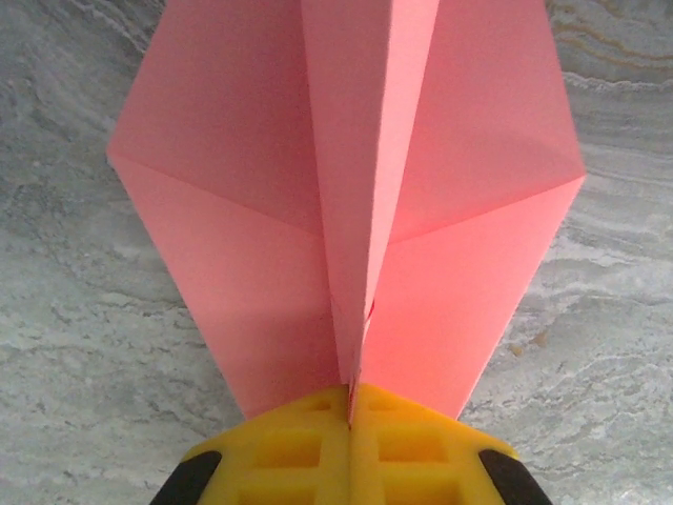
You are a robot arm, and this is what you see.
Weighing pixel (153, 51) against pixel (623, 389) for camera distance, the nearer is pixel (153, 51).
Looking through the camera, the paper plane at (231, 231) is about 8.8 cm away.
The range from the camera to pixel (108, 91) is 8.5 cm.
